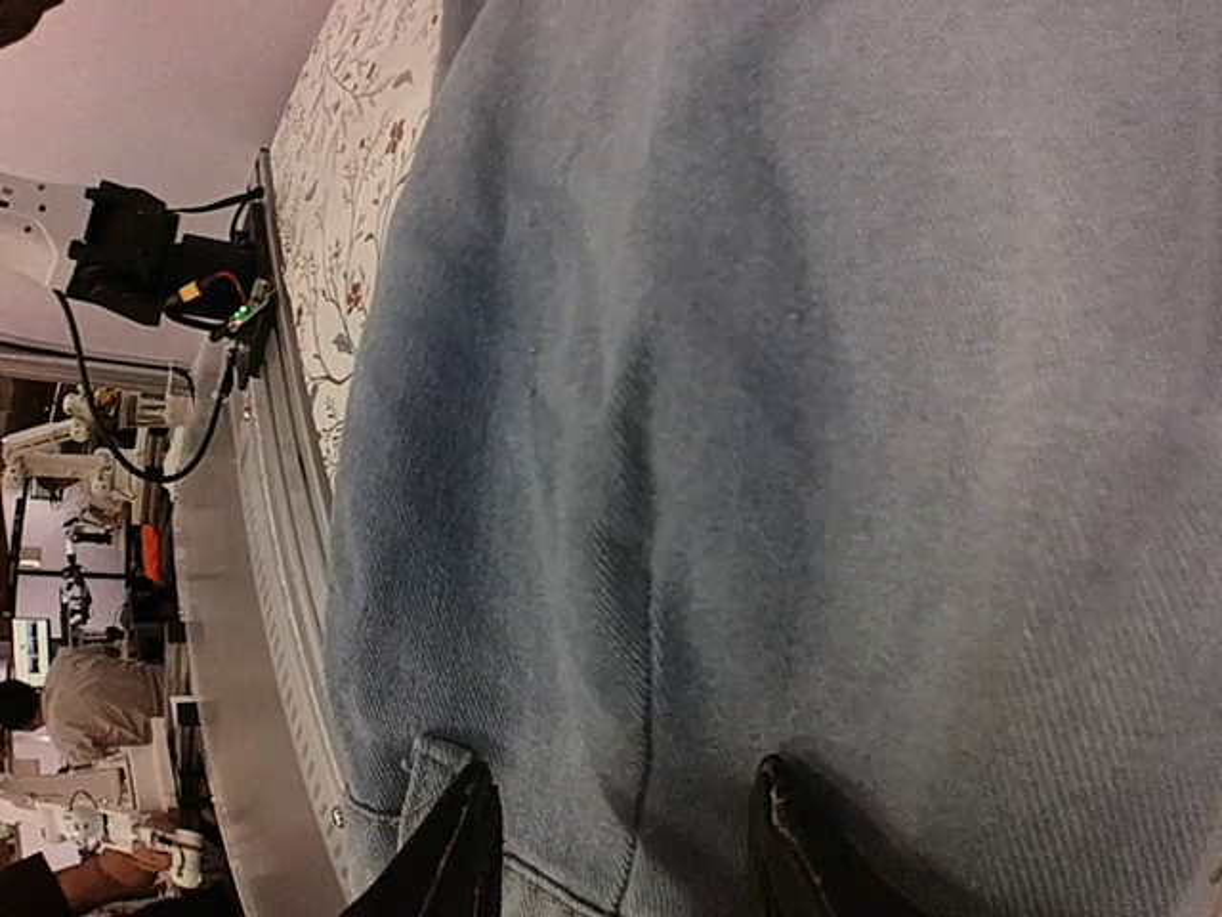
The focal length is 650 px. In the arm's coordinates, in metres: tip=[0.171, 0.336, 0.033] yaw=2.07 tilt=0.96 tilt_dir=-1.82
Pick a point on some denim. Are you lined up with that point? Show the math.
Denim: pixel (787, 409)
Going straight down, the gripper lands at: (710, 755)
Error right in the image: about 0.016 m
Error up in the image: about 0.061 m
Image right, in the arm's axes = (cos(yaw), sin(yaw)) = (cos(2.07), sin(2.07)) = (-0.479, 0.878)
Image up, in the arm's axes = (-sin(yaw), cos(yaw)) = (-0.878, -0.479)
Move = error right * image right + error up * image up = 0.016 * (-0.479, 0.878) + 0.061 * (-0.878, -0.479) = (-0.061, -0.015) m
New position = tip + move = (0.171, 0.336) + (-0.061, -0.015) = (0.110, 0.321) m
Length of the move = sqrt((-0.061)^2 + (-0.015)^2) = 0.063 m
Lined up (within 0.02 m)? 0.063 >= 0.02, so no
